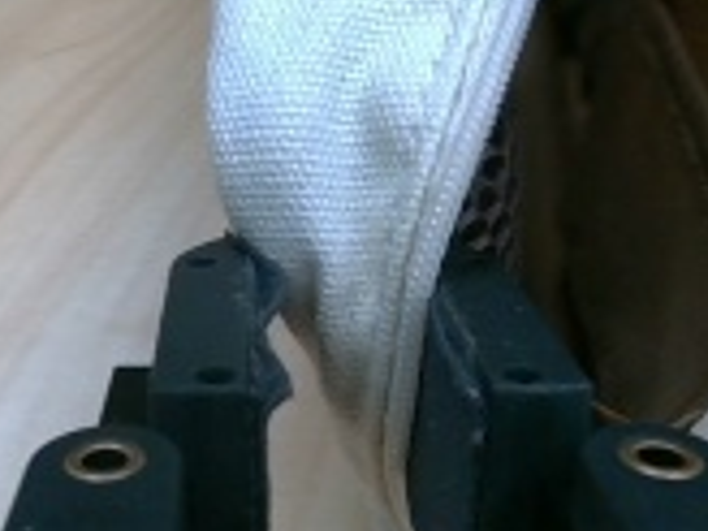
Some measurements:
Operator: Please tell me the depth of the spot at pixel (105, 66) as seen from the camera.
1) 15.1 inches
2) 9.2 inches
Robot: 2
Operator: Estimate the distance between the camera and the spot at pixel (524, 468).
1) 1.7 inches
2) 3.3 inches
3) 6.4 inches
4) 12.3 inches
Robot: 2
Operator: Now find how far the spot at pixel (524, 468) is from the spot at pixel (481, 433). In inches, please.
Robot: 0.2 inches
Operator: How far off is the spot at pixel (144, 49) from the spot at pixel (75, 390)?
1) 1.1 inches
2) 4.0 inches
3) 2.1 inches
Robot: 2
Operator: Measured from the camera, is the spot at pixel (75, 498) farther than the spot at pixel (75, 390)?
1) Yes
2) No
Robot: 2
